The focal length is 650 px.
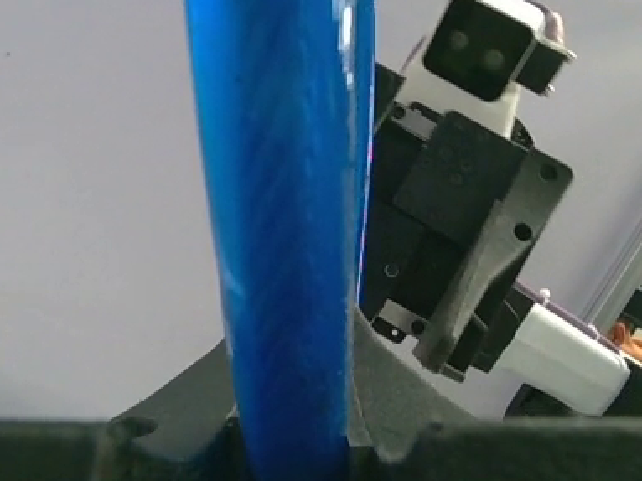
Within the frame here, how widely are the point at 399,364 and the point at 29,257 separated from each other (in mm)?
738

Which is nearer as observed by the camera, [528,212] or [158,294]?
[528,212]

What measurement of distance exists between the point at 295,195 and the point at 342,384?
0.087 feet

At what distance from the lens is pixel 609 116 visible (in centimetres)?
80.8

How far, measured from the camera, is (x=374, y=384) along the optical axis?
9.1 centimetres

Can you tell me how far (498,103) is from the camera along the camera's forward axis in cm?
30.4

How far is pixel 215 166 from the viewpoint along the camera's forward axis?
58 millimetres

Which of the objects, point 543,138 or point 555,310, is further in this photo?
point 543,138

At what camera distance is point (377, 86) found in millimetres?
277

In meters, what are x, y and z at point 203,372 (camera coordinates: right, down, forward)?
(-0.017, 0.019, 0.095)

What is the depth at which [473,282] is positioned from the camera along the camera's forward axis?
0.756 ft

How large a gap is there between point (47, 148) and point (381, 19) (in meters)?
0.404

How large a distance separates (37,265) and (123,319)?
4.57 inches

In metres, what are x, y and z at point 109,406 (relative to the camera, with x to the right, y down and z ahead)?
(-0.259, 0.203, 0.803)

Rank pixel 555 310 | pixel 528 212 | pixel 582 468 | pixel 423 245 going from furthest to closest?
pixel 555 310, pixel 423 245, pixel 528 212, pixel 582 468

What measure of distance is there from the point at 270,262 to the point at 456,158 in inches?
9.30

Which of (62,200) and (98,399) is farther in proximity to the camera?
(98,399)

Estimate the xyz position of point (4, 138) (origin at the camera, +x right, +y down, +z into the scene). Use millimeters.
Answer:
(-352, -114, 715)

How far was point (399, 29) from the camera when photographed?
2.425 feet

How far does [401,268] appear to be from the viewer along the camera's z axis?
0.926ft

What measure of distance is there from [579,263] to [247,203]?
2.832ft

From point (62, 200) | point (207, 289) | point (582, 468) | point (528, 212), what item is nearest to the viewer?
point (582, 468)

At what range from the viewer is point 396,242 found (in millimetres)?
283
